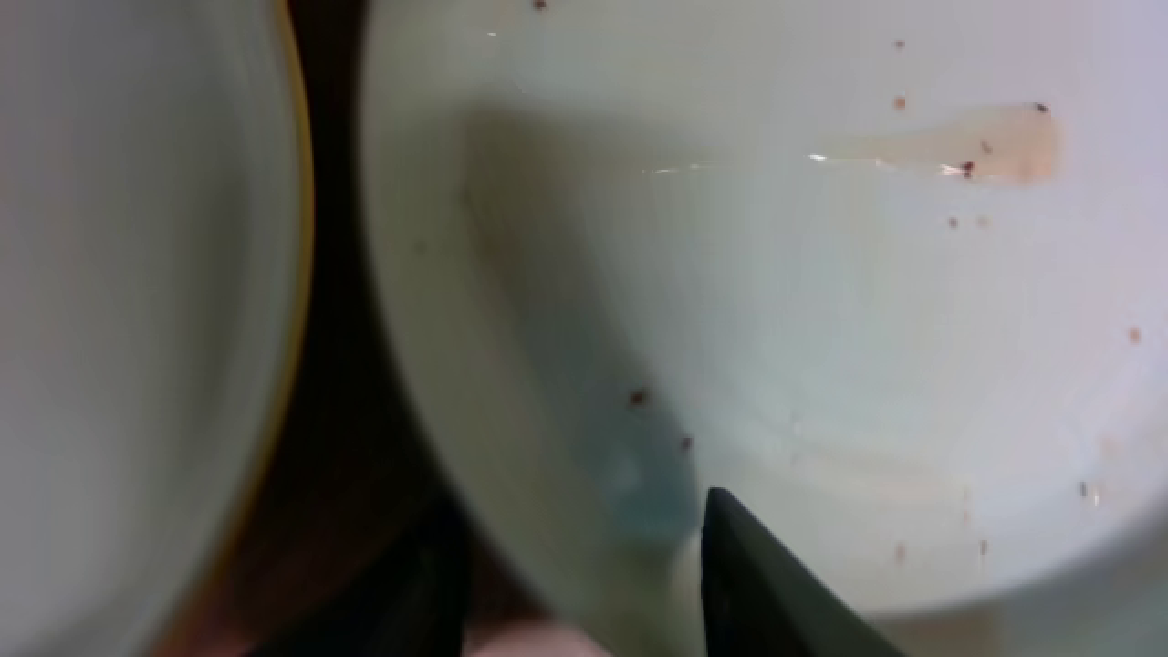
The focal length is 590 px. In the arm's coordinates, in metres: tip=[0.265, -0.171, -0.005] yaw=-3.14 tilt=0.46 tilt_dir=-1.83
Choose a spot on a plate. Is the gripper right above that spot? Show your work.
Plate: pixel (156, 234)
Where the gripper would land: (576, 541)
Error right in the picture: about -0.063 m
Error up in the picture: about 0.048 m
Picture right, in the arm's axes = (cos(yaw), sin(yaw)) = (cos(-3.14), sin(-3.14)) = (-1.000, -0.002)
Picture up, in the arm's axes = (-sin(yaw), cos(yaw)) = (0.002, -1.000)
Move = error right * picture right + error up * picture up = -0.063 * (-1.000, -0.002) + 0.048 * (0.002, -1.000) = (0.063, -0.048) m
Target = tip + move = (0.265, -0.171) + (0.063, -0.048) = (0.328, -0.219) m
Length of the move = sqrt(0.063^2 + (-0.048)^2) = 0.079 m
Lined up (within 0.02 m)? 0.079 >= 0.02, so no
